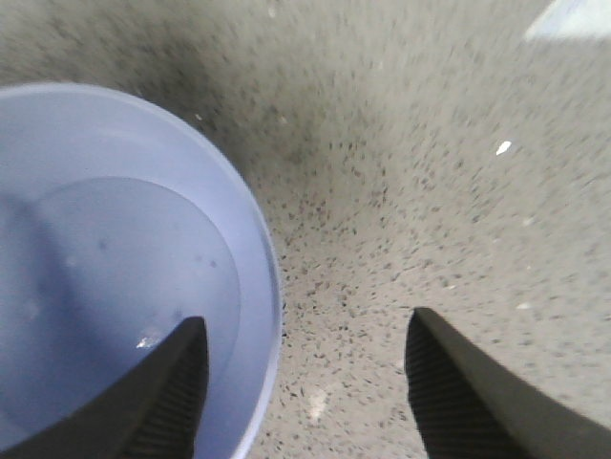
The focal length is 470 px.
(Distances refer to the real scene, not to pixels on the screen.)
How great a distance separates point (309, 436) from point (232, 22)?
201mm

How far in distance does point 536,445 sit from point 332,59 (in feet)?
0.677

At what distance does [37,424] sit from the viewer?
18.4cm

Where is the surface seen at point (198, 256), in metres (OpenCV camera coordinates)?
(-0.047, 0.016, 0.200)

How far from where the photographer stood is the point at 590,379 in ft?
0.701

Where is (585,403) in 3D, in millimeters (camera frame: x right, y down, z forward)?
(124, 82, 212)

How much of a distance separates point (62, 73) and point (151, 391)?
20.3cm

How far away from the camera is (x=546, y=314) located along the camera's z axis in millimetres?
218

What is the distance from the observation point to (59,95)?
15.5 centimetres

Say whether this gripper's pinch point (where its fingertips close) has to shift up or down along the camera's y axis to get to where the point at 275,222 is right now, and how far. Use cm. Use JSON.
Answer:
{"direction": "up", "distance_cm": 3.1}

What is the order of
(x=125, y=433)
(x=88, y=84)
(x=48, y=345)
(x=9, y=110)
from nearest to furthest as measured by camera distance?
(x=125, y=433)
(x=9, y=110)
(x=48, y=345)
(x=88, y=84)

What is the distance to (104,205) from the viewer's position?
0.204m

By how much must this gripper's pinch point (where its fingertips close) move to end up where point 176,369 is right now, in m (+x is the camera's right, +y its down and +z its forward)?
(-0.026, -0.004, -0.029)

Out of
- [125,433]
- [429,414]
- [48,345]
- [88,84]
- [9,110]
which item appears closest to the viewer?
[125,433]

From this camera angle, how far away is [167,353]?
0.093 metres

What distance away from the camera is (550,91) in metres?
0.236

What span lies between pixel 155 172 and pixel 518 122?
17.4 centimetres

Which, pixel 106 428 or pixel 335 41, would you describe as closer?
pixel 106 428

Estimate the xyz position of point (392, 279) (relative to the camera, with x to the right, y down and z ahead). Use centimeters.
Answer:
(3.9, 2.8, 21.8)

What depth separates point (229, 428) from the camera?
0.487ft

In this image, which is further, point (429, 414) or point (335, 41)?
point (335, 41)

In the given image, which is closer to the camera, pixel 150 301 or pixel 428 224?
pixel 150 301

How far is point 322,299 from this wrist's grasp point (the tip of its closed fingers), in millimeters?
99

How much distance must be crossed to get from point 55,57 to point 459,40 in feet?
0.661

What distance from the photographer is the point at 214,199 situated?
182mm

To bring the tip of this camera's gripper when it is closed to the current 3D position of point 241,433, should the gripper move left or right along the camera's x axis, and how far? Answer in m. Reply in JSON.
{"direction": "left", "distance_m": 0.021}

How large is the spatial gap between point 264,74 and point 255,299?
0.391 feet
